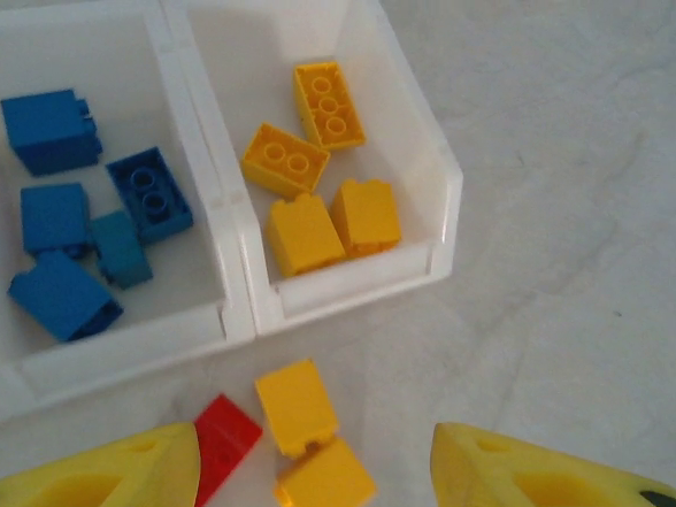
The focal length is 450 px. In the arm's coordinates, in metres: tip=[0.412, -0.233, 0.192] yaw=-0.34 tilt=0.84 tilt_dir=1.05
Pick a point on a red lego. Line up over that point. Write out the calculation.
Red lego: at (224, 443)
Spot straight below the gripper: (256, 449)
Gap right in the image ≈ -0.016 m
Gap up in the image ≈ 0.003 m
Image right, in the arm's axes = (cos(yaw), sin(yaw)) = (cos(-0.34), sin(-0.34)) = (0.943, -0.333)
Image up, in the arm's axes = (-sin(yaw), cos(yaw)) = (0.333, 0.943)
Move = gap right · image right + gap up · image up = -0.016 · (0.943, -0.333) + 0.003 · (0.333, 0.943) = (-0.014, 0.008) m
Target = tip + move = (0.412, -0.233) + (-0.014, 0.008) = (0.398, -0.225) m
Distance to move = √((-0.014)² + 0.008²) = 0.016 m
Already lined up (within 0.02 m)? 0.016 < 0.02, so yes
